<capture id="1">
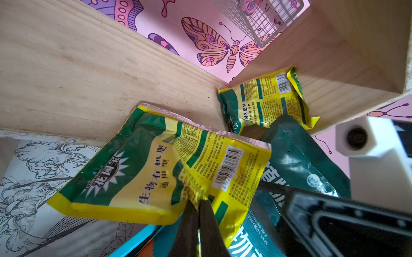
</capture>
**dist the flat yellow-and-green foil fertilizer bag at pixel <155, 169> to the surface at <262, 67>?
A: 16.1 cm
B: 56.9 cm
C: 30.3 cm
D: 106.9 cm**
C: 30.3 cm

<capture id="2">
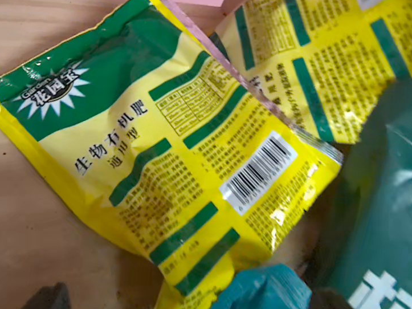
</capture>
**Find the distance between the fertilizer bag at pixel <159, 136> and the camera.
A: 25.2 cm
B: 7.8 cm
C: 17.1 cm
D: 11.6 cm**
C: 17.1 cm

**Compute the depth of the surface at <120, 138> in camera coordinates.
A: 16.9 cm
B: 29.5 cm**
A: 16.9 cm

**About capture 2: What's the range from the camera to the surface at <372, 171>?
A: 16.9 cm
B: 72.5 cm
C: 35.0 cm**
A: 16.9 cm

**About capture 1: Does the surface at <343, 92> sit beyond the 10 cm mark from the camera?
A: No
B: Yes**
B: Yes

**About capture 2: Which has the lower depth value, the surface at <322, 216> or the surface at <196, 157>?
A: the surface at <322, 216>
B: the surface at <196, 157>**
B: the surface at <196, 157>

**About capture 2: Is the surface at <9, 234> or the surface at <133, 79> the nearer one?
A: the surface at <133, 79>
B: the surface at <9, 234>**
B: the surface at <9, 234>

